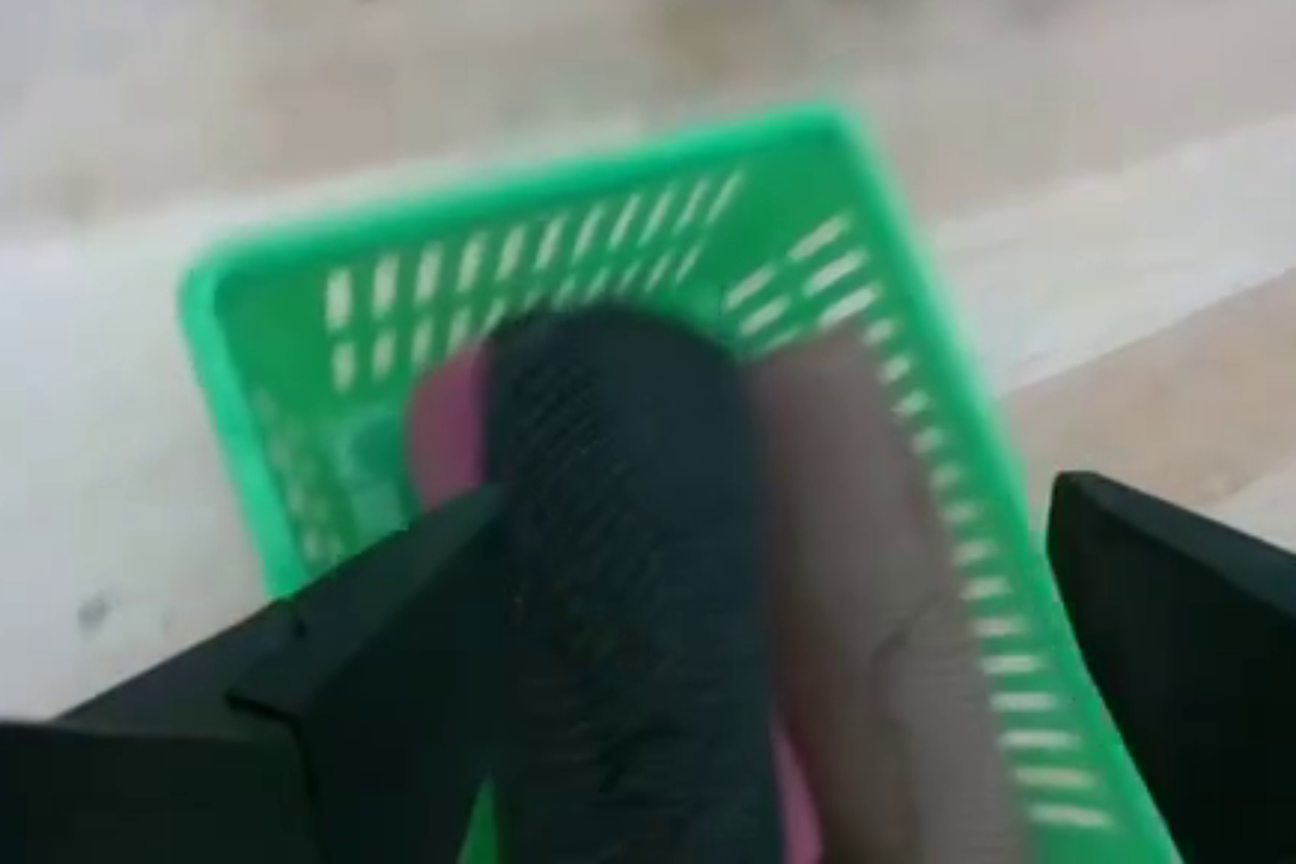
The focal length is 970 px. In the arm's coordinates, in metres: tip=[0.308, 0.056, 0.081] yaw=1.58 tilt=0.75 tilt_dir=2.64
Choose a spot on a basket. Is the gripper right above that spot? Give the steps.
Basket: at (737, 227)
Going straight down, the gripper lands at: (700, 526)
Gap right in the picture ≈ 0.021 m
Gap up in the picture ≈ 0.058 m
Picture right, in the arm's axes = (cos(yaw), sin(yaw)) = (cos(1.58), sin(1.58)) = (-0.009, 1.000)
Picture up, in the arm's axes = (-sin(yaw), cos(yaw)) = (-1.000, -0.009)
Move = gap right · picture right + gap up · picture up = 0.021 · (-0.009, 1.000) + 0.058 · (-1.000, -0.009) = (-0.058, 0.020) m
Goal = tip + move = (0.308, 0.056) + (-0.058, 0.020) = (0.250, 0.076) m
Distance to move = √((-0.058)² + 0.020²) = 0.061 m
Lined up (within 0.02 m)? 0.061 ≥ 0.02, so no
